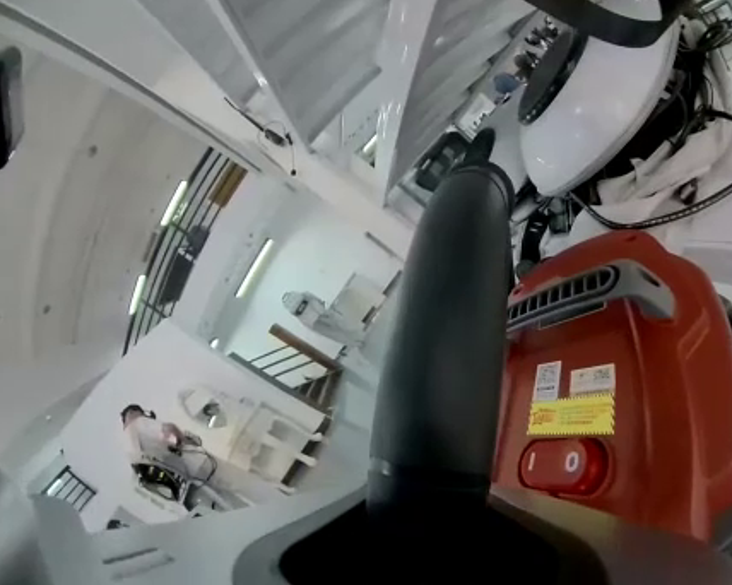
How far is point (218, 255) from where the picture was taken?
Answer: 4.11 meters
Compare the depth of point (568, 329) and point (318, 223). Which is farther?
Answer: point (318, 223)
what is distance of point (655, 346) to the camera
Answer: 0.09 meters
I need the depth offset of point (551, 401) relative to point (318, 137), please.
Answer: -1.08 meters
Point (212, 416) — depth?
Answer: 2.49 meters
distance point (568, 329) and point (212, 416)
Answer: 3.22 meters
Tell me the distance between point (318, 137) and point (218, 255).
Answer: 3.59 meters
